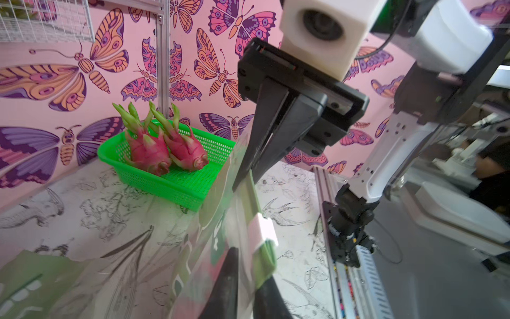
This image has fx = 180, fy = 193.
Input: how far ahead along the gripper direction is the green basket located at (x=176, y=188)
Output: about 26.6 cm
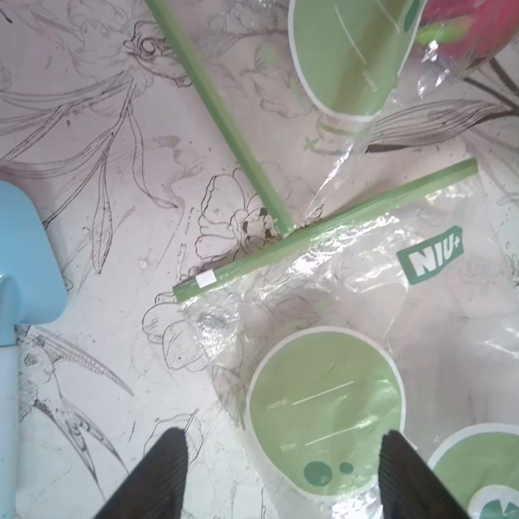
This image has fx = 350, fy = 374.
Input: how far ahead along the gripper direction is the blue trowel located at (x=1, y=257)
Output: about 13.0 cm
